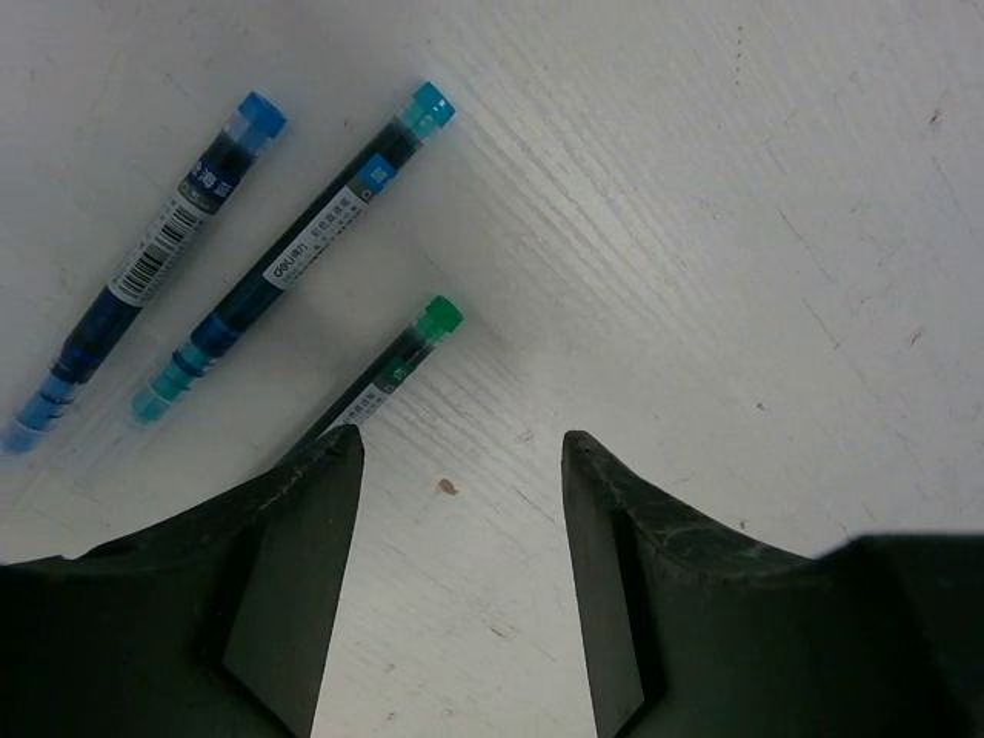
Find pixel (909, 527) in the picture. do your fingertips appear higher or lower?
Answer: higher
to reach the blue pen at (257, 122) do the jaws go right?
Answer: nope
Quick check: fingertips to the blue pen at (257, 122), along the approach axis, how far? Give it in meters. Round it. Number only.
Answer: 0.05
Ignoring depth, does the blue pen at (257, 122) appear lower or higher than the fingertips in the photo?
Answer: higher
